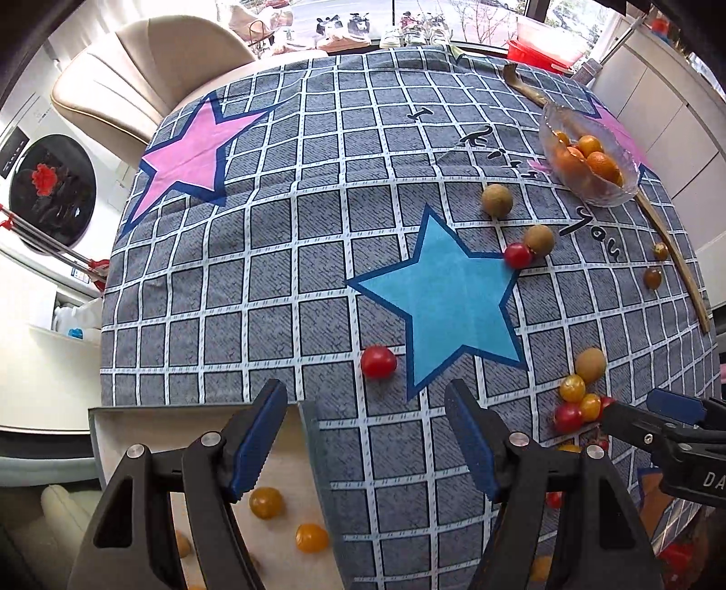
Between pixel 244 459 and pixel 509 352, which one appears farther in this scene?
pixel 509 352

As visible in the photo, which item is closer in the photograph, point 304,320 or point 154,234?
point 304,320

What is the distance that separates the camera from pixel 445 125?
0.231 m

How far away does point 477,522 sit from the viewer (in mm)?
141

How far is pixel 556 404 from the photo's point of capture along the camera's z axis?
15.9 cm

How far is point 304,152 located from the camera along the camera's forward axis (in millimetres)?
229

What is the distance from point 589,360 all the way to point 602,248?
0.120 metres

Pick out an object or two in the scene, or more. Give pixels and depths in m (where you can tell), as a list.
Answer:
- chair [149,77]
- lone red tomato [377,361]: 0.161 m
- beige tray [136,415]: 0.167 m

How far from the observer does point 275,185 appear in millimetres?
215

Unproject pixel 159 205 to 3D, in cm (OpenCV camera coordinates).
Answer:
(-22.0, -11.1, 22.3)

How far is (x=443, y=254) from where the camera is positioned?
0.193 meters

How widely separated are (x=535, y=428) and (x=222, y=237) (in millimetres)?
278

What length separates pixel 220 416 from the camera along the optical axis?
16.6 cm

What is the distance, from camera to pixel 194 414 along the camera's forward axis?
0.168 meters

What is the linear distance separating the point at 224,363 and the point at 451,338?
0.160 meters

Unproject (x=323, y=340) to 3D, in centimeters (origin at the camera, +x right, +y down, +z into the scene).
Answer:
(-2.7, 2.0, 18.1)

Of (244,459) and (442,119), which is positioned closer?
(244,459)

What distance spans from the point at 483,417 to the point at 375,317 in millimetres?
110
